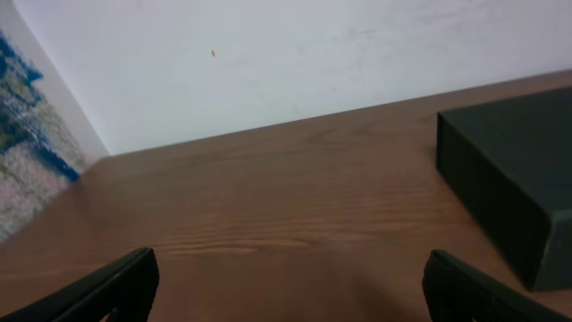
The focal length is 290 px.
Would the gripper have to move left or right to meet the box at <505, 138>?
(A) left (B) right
B

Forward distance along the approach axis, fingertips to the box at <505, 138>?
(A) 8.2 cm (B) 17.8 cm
B

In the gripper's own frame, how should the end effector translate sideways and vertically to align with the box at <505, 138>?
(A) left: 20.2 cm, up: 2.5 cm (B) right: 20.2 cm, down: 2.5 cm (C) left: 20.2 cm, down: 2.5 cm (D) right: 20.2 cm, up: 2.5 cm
B

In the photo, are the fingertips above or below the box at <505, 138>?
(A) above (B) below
B

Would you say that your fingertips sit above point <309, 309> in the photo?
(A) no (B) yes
B

